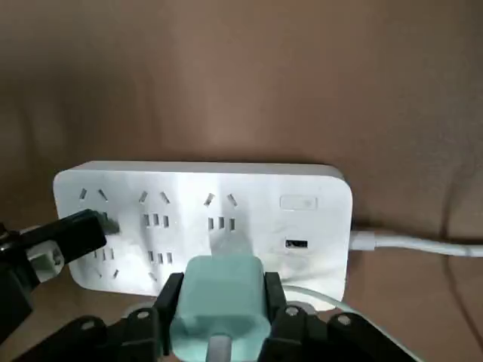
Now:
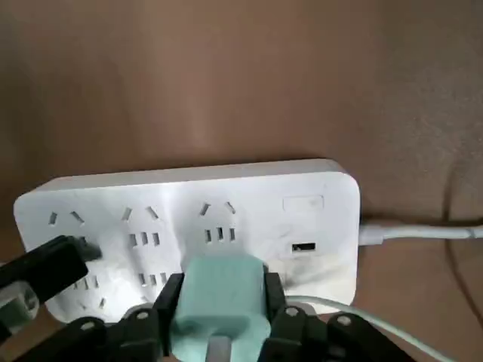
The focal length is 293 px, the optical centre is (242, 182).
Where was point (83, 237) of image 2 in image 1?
[105, 213]
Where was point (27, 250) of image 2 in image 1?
[59, 217]
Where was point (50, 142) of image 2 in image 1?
[87, 130]
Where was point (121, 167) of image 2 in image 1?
[144, 156]
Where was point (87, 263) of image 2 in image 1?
[107, 236]
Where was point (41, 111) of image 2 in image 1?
[83, 102]
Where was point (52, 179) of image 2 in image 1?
[87, 162]
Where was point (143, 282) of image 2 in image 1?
[151, 259]
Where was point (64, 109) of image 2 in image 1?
[101, 102]
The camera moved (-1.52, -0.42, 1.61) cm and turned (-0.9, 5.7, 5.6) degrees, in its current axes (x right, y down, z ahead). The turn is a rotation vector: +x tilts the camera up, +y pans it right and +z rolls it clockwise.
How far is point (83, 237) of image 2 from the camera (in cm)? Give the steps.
Match in image 1: (105, 213)
Lens distortion: small
Without the rotation = (105, 213) rotated by (0.9, -5.7, -5.6) degrees = (72, 225)
Disparity in y = 225 − 237 = -12 px
Pixels from centre = 225 − 182 = 43 px
Depth = (focal length × move down − pixels from centre × move ahead) / disparity = (293 × (-0.42) − 43 × 1.61) / (-12) = (-123.06 − 69.23) / (-12) = -192.29 / (-12) = 16.0 cm
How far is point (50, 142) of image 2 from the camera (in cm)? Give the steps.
Match in image 1: (87, 130)
Lens distortion: small
Without the rotation = (87, 130) rotated by (0.9, -5.7, -5.6) degrees = (42, 140)
Disparity in x = 42 − 50 = -8 px, too small to triangulate
Estimated depth ≈ 16.8 cm
